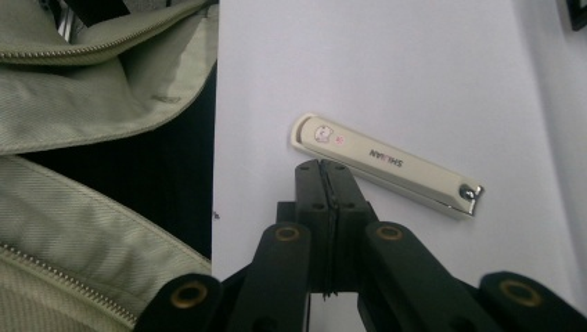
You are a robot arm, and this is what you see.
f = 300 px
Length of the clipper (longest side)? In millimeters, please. About 70 mm.
